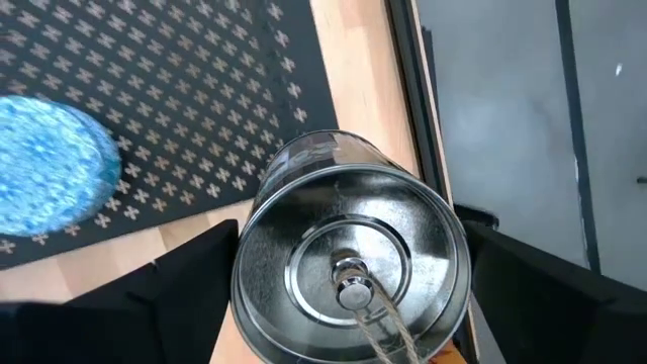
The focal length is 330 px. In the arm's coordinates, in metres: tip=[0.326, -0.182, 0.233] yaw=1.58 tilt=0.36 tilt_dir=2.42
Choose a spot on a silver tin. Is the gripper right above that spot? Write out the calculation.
Silver tin: at (342, 207)
Going straight down, the gripper lands at: (354, 238)
Error right in the picture ≈ -0.009 m
Error up in the picture ≈ 0.013 m
Picture right, in the arm's axes = (cos(yaw), sin(yaw)) = (cos(1.58), sin(1.58)) = (-0.009, 1.000)
Picture up, in the arm's axes = (-sin(yaw), cos(yaw)) = (-1.000, -0.009)
Move = error right × picture right + error up × picture up = -0.009 × (-0.009, 1.000) + 0.013 × (-1.000, -0.009) = (-0.013, -0.009) m
Target = tip + move = (0.326, -0.182) + (-0.013, -0.009) = (0.313, -0.191) m
Length of the move = √((-0.013)² + (-0.009)²) = 0.016 m
Lined up (within 0.02 m)? 0.016 < 0.02, so yes
